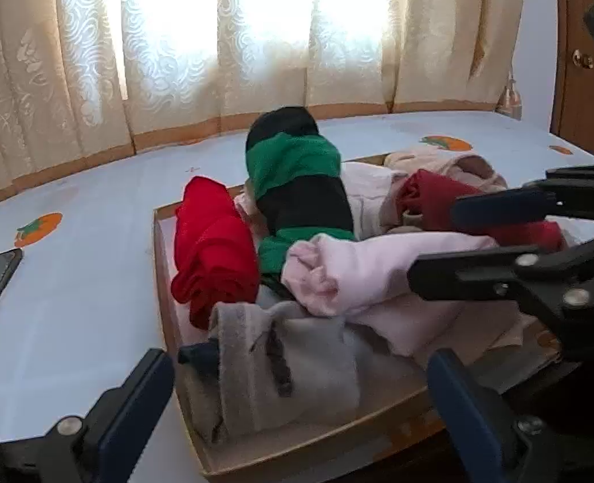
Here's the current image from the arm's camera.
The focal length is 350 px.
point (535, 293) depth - 77 millimetres
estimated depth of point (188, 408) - 150 millimetres
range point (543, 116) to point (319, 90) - 781 millimetres
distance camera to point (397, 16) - 563 millimetres
